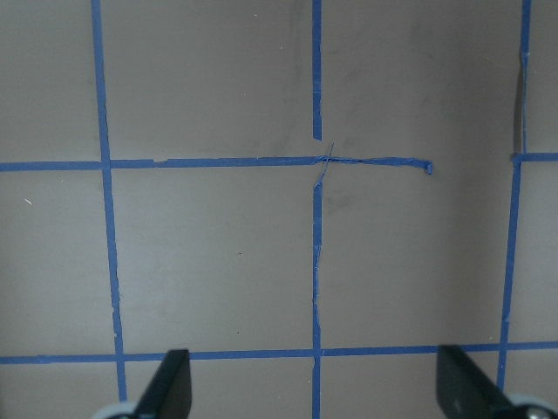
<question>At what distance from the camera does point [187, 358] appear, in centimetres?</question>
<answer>14 centimetres.</answer>
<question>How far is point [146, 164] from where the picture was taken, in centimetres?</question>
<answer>48 centimetres.</answer>
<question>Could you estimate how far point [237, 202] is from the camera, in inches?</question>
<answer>19 inches.</answer>
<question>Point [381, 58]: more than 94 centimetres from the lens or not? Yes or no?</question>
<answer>No.</answer>
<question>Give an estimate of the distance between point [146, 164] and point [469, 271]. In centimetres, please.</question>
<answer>42 centimetres.</answer>
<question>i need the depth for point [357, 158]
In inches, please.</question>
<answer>19 inches.</answer>
